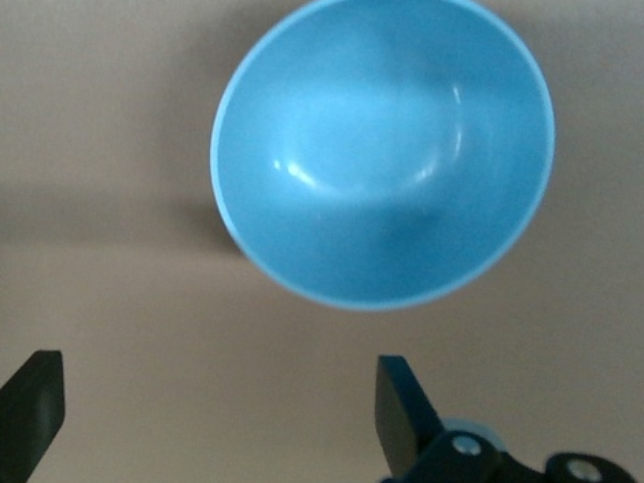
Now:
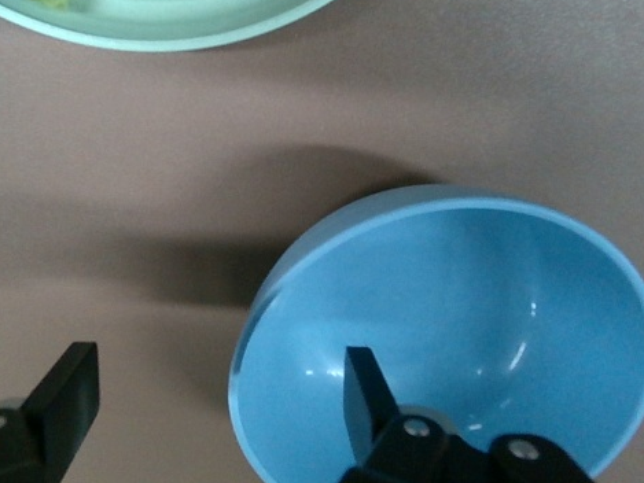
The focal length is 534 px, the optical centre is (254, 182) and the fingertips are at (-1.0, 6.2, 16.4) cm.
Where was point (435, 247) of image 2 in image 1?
[366, 58]
